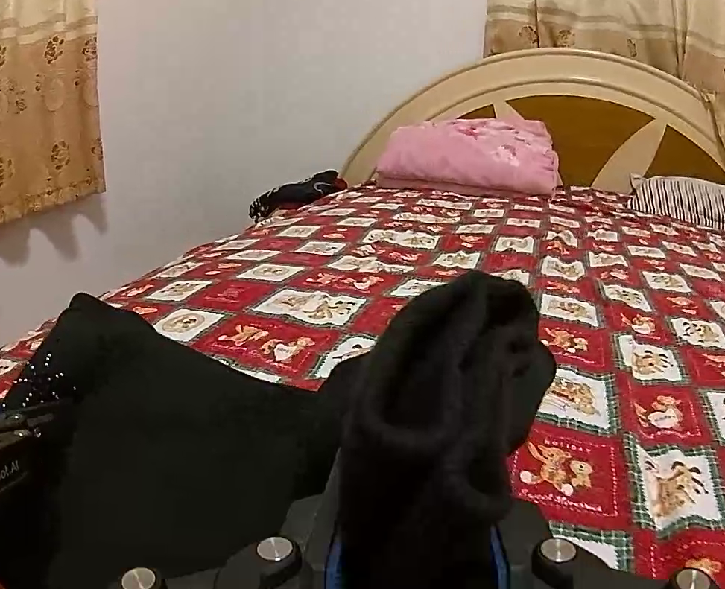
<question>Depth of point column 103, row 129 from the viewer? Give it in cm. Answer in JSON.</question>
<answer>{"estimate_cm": 134.0}</answer>
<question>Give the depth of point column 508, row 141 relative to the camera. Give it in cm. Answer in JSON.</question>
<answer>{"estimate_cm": 134.9}</answer>
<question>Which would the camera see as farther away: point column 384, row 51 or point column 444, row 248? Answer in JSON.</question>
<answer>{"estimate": "point column 384, row 51"}</answer>
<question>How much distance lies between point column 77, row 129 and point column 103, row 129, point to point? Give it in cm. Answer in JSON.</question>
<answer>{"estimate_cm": 17.2}</answer>
